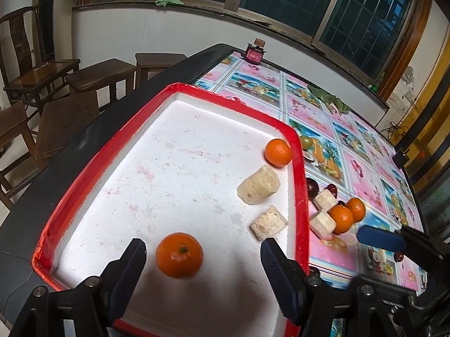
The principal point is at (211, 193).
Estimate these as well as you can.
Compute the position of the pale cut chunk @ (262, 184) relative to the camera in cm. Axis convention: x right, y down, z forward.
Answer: (5.5, -0.3, 17.8)
